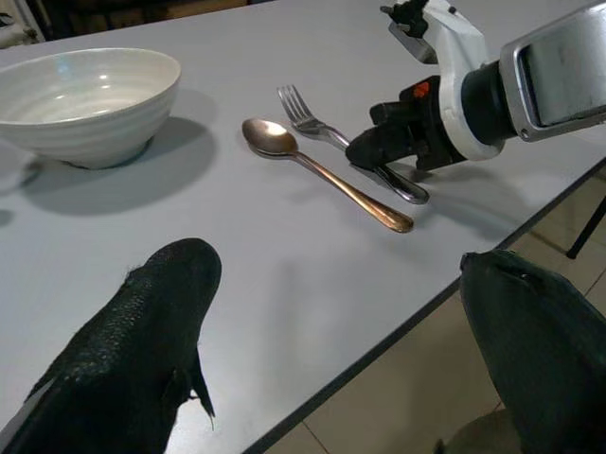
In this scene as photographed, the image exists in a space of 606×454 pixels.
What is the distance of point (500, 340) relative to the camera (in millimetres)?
81

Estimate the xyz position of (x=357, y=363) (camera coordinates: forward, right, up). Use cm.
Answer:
(19.7, 2.6, -6.9)

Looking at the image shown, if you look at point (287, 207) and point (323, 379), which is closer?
point (323, 379)

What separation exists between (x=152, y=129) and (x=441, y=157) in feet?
0.714

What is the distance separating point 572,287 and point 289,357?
0.150 meters

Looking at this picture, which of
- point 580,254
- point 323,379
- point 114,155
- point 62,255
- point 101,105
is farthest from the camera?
point 580,254

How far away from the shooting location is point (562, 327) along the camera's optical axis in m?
0.065

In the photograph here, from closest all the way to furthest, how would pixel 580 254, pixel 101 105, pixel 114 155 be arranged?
1. pixel 114 155
2. pixel 101 105
3. pixel 580 254

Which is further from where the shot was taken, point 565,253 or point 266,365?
point 565,253

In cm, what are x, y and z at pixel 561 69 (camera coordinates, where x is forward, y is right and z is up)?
(17.3, 11.6, 7.3)

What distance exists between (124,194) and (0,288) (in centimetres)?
9.9

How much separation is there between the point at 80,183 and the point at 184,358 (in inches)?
11.09

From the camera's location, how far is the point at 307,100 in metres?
0.402

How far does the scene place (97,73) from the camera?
35.3cm

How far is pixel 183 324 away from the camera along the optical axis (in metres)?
0.076

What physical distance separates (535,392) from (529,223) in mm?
240

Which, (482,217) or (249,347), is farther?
(482,217)

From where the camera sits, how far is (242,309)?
21.9 centimetres

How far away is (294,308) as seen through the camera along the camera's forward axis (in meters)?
0.220

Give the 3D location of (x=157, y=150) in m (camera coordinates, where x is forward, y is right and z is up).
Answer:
(0.338, -0.130, 0.069)

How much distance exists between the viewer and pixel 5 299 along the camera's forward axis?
0.225m

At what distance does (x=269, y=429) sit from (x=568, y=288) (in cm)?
14.4

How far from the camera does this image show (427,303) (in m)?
0.222
